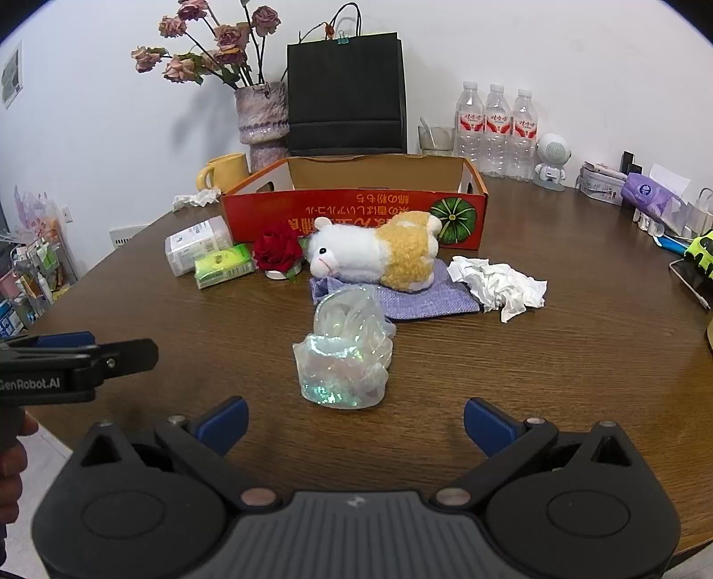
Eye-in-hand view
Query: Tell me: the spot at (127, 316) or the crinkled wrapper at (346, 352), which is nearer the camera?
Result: crinkled wrapper at (346, 352)
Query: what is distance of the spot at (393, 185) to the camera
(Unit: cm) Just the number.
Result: 55.7
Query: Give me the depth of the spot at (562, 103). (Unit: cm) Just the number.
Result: 54.7
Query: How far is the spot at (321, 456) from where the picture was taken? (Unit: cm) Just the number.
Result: 18.7
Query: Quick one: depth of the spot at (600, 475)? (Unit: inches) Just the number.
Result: 2.1
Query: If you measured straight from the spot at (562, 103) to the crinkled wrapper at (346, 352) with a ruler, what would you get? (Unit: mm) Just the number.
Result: 808
